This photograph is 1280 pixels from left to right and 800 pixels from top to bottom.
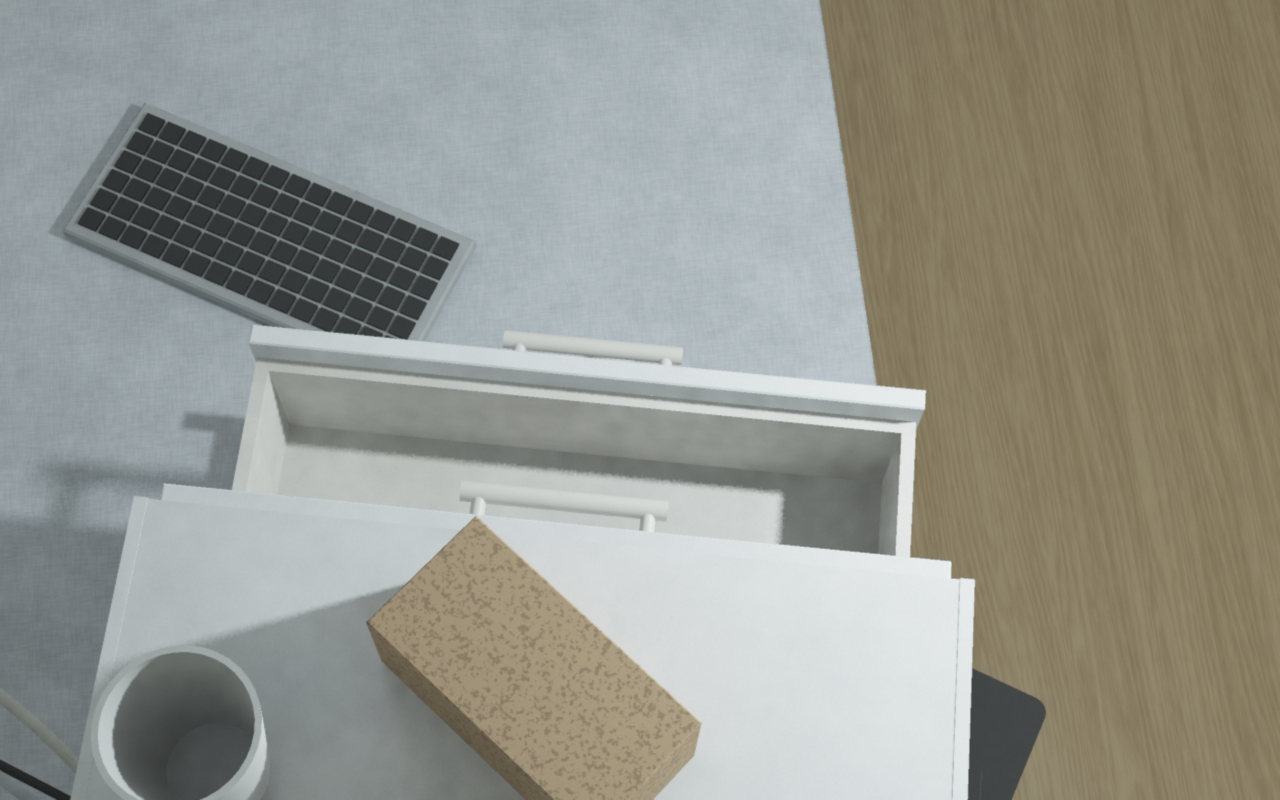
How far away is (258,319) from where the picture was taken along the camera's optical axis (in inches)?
59.72

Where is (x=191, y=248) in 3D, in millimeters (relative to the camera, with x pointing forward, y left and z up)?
(1527, 354, 120)

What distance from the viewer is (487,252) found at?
1.547 metres

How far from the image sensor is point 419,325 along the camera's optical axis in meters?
1.506

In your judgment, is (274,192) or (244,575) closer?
(244,575)

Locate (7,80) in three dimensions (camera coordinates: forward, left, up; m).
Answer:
(1.599, 0.523, 0.264)

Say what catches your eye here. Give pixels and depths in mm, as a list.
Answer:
- keyboard (266, 234): 1530 mm
- cup (181, 729): 900 mm

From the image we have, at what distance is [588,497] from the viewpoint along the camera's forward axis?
40.20 inches

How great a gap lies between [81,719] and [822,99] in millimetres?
764

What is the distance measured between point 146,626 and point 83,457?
1.896 feet

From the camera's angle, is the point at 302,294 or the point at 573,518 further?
the point at 302,294

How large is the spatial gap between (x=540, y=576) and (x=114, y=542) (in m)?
0.675

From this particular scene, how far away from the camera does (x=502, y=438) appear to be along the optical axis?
1.209 meters

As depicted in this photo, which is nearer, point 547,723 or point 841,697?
point 547,723

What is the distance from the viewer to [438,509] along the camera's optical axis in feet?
3.947

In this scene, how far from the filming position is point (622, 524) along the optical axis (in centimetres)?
120.2

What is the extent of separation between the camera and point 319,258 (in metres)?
1.526

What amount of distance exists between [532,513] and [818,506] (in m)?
0.179
